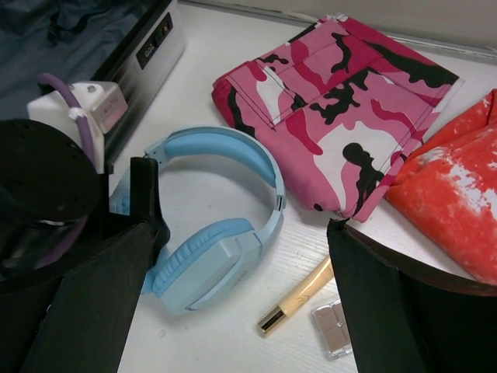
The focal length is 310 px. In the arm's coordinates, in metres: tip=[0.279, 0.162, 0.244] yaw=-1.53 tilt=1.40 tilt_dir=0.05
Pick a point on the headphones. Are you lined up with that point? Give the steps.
Headphones: pixel (210, 249)
Spot straight below the gripper: (259, 306)
Offset right in the picture ≈ -0.040 m
Offset up in the picture ≈ 0.035 m
Picture right, in the arm's axes = (cos(yaw), sin(yaw)) = (cos(-1.53), sin(-1.53)) = (0.041, -0.999)
Picture up, in the arm's axes = (-sin(yaw), cos(yaw)) = (0.999, 0.041)
Move = offset right × picture right + offset up × picture up = -0.040 × (0.041, -0.999) + 0.035 × (0.999, 0.041) = (0.033, 0.041) m
Goal = tip + move = (0.279, 0.162) + (0.033, 0.041) = (0.312, 0.203) m
Length of the move = √(0.033² + 0.041²) = 0.053 m
Lined up (within 0.02 m)? 0.053 ≥ 0.02, so no
